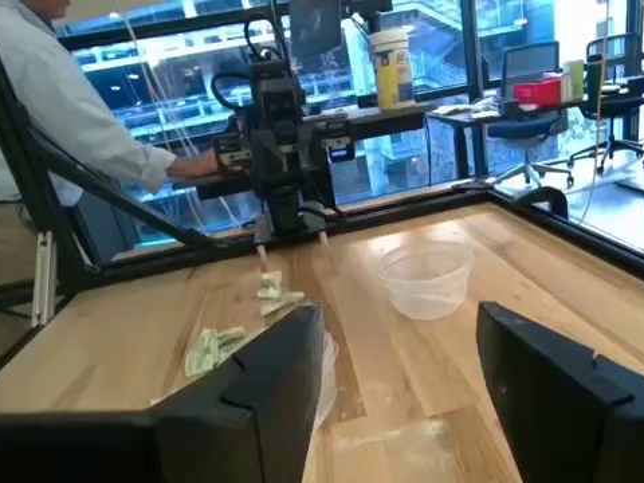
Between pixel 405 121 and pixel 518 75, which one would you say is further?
pixel 518 75

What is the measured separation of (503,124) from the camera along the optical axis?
2.44 m

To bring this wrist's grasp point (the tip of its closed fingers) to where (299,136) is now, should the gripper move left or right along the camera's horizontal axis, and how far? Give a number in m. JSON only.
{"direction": "left", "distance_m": 0.048}

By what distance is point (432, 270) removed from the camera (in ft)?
1.63

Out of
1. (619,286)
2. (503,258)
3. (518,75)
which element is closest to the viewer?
(619,286)

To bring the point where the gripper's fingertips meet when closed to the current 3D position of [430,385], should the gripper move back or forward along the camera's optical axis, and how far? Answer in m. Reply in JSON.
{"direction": "forward", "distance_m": 0.248}

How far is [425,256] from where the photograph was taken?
0.50m

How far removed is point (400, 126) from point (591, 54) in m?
2.09

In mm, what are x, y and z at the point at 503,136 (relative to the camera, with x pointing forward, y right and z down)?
(2446, 1062, -614)

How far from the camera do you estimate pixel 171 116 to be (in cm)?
272.2

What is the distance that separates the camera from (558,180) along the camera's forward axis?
270.6 centimetres

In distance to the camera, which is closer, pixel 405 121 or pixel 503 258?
pixel 503 258

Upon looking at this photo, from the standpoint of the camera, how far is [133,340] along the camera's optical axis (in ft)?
1.77

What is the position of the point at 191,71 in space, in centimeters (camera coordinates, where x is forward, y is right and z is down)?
(266.9, -77.1, -101.0)

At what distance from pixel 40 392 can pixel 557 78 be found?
2295 mm

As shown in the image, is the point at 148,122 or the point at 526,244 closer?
the point at 526,244

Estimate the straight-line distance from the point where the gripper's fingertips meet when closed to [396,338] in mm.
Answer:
335

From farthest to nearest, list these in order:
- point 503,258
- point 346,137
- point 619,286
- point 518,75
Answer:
point 518,75 > point 346,137 > point 503,258 > point 619,286

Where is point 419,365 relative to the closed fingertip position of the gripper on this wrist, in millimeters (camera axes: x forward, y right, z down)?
(276, 67, 93)

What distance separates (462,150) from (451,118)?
50.1 cm

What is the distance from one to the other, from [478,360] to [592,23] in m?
3.19

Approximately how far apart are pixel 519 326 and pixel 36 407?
502 millimetres

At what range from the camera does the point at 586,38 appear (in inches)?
105.50

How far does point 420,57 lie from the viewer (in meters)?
2.70

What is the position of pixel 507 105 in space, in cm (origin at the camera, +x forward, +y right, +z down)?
(197.8, 87.9, -64.3)

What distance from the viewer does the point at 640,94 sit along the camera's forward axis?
2.13 m

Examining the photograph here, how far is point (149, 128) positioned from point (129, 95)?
0.21 metres
